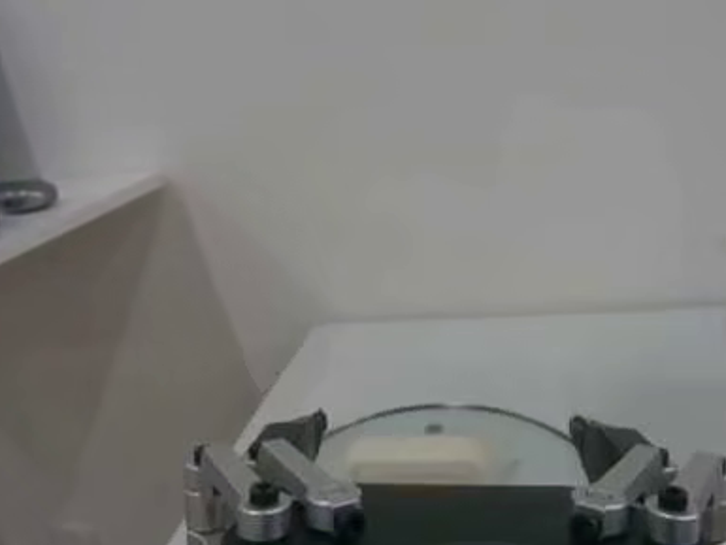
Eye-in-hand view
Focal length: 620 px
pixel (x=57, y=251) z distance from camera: 87.5 centimetres
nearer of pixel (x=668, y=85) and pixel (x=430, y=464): pixel (x=430, y=464)
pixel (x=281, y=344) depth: 83.5 centimetres
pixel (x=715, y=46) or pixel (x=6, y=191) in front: pixel (x=715, y=46)
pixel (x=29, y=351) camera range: 95.7 centimetres
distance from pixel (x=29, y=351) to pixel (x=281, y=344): 40.0 centimetres
